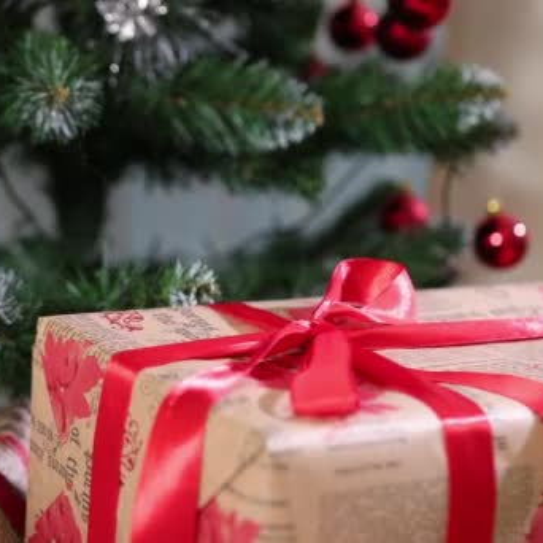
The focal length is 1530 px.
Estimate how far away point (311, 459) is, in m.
0.77
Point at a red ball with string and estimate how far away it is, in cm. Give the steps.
Pixel: (500, 238)
Opposite edges: (494, 200), (505, 267)
Apparent span = √((505 - 494)² + (267 - 200)²) = 68 px
True span ≈ 5.6 cm
Depth = focal length · true span / apparent span = 1530 · 5.6 / 68 = 126.0 cm
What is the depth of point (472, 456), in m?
0.80
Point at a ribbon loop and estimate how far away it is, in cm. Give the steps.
Pixel: (370, 291)
Opposite edges: (326, 289), (415, 294)
Apparent span = √((415 - 326)² + (294 - 289)²) = 89 px
True span ≈ 5.5 cm
Depth = focal length · true span / apparent span = 1530 · 5.5 / 89 = 94.6 cm
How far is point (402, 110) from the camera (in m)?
1.21
